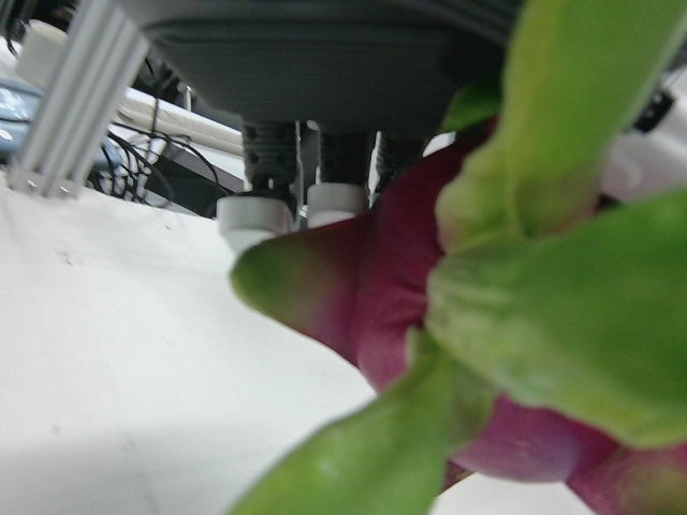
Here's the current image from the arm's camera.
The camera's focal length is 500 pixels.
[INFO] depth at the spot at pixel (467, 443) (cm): 8.7
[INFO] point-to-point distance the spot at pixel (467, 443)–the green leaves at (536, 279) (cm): 3.4
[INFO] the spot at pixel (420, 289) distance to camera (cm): 9.4
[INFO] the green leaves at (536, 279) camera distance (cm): 7.1
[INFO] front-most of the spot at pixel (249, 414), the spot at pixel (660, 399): spot at pixel (660, 399)
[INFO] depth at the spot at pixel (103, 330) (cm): 42.7
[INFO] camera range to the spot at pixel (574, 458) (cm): 9.5
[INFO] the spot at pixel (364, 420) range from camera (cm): 8.1
